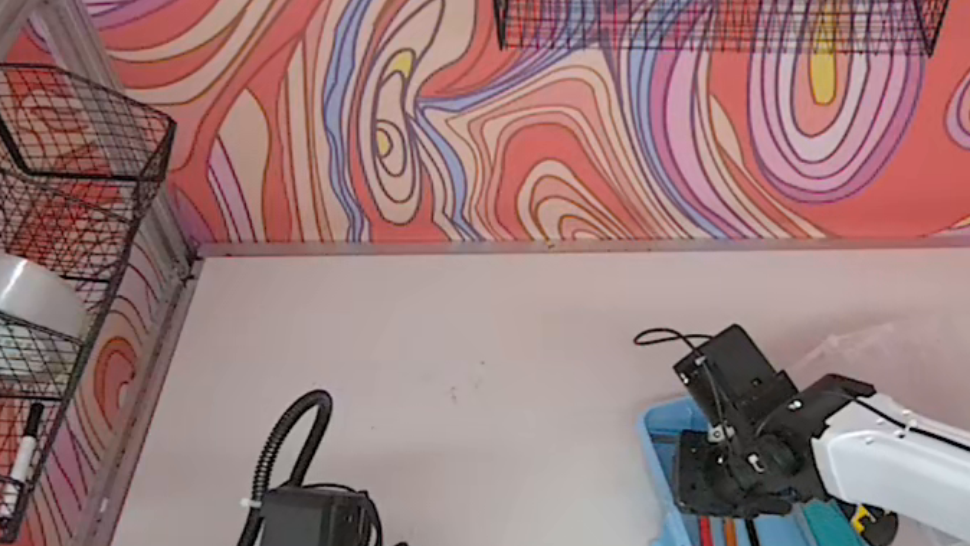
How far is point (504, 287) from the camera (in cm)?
125.9
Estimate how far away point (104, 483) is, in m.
1.085
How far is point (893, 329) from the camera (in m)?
1.004
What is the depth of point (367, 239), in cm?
126.7
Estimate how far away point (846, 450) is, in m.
0.676
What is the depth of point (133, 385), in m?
1.166
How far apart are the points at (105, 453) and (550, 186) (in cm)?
55.5
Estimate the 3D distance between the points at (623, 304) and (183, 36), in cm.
55.0
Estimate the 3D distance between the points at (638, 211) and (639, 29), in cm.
23.6
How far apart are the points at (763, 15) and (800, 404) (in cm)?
50.0
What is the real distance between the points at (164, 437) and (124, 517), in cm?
10.6
